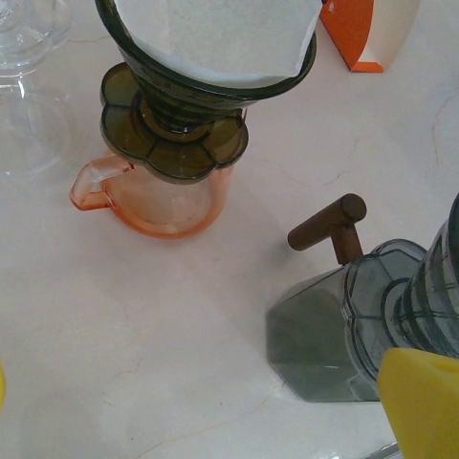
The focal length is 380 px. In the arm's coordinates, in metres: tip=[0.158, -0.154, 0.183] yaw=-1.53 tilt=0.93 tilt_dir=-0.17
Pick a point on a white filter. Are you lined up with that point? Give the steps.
White filter: at (212, 38)
Going straight down, the gripper lands at: (119, 395)
Offset right in the image ≈ 0.010 m
Offset up in the image ≈ 0.123 m
Image right, in the arm's axes = (cos(yaw), sin(yaw)) = (cos(-1.53), sin(-1.53)) = (0.041, -0.999)
Image up, in the arm's axes = (-sin(yaw), cos(yaw)) = (0.999, 0.041)
Move = offset right × image right + offset up × image up = 0.010 × (0.041, -0.999) + 0.123 × (0.999, 0.041) = (0.123, -0.005) m
Goal = tip + move = (0.158, -0.154) + (0.123, -0.005) = (0.281, -0.159) m
Distance to move = √(0.123² + (-0.005)²) = 0.123 m
Lined up (within 0.02 m)? 0.123 ≥ 0.02, so no
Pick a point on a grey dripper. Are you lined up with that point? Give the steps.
Grey dripper: at (356, 330)
Going straight down, the gripper lands at: (119, 395)
Offset right in the image ≈ 0.112 m
Offset up in the image ≈ 0.028 m
Image right, in the arm's axes = (cos(yaw), sin(yaw)) = (cos(-1.53), sin(-1.53)) = (0.041, -0.999)
Image up, in the arm's axes = (-sin(yaw), cos(yaw)) = (0.999, 0.041)
Move = offset right × image right + offset up × image up = 0.112 × (0.041, -0.999) + 0.028 × (0.999, 0.041) = (0.033, -0.111) m
Goal = tip + move = (0.158, -0.154) + (0.033, -0.111) = (0.191, -0.265) m
Distance to move = √(0.033² + (-0.111)²) = 0.116 m
Lined up (within 0.02 m)? 0.116 ≥ 0.02, so no
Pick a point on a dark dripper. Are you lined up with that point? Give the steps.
Dark dripper: at (176, 129)
Going straight down, the gripper lands at: (119, 395)
Offset right in the image ≈ 0.014 m
Offset up in the image ≈ 0.142 m
Image right, in the arm's axes = (cos(yaw), sin(yaw)) = (cos(-1.53), sin(-1.53)) = (0.041, -0.999)
Image up, in the arm's axes = (-sin(yaw), cos(yaw)) = (0.999, 0.041)
Move = offset right × image right + offset up × image up = 0.014 × (0.041, -0.999) + 0.142 × (0.999, 0.041) = (0.142, -0.008) m
Goal = tip + move = (0.158, -0.154) + (0.142, -0.008) = (0.300, -0.162) m
Distance to move = √(0.142² + (-0.008)²) = 0.142 m
Lined up (within 0.02 m)? 0.142 ≥ 0.02, so no
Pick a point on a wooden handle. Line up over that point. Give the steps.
Wooden handle: at (327, 225)
Going straight down, the gripper lands at: (119, 395)
Offset right in the image ≈ 0.125 m
Offset up in the image ≈ 0.104 m
Image right, in the arm's axes = (cos(yaw), sin(yaw)) = (cos(-1.53), sin(-1.53)) = (0.041, -0.999)
Image up, in the arm's axes = (-sin(yaw), cos(yaw)) = (0.999, 0.041)
Move = offset right × image right + offset up × image up = 0.125 × (0.041, -0.999) + 0.104 × (0.999, 0.041) = (0.109, -0.121) m
Goal = tip + move = (0.158, -0.154) + (0.109, -0.121) = (0.267, -0.275) m
Distance to move = √(0.109² + (-0.121)²) = 0.163 m
Lined up before the move (within 0.02 m)? 0.163 ≥ 0.02, so no
